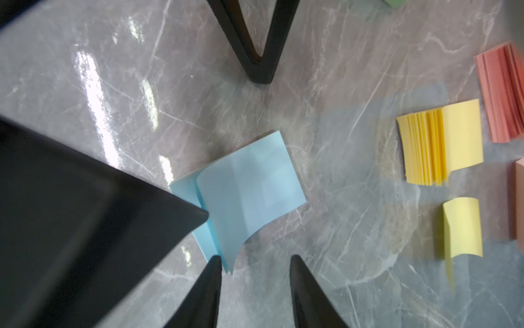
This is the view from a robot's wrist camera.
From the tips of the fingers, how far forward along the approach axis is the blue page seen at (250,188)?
0.040 meters

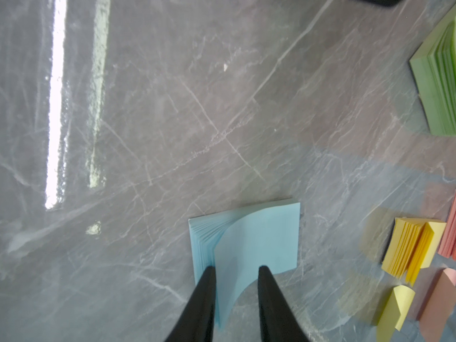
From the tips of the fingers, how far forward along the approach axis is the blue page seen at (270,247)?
0.034 meters

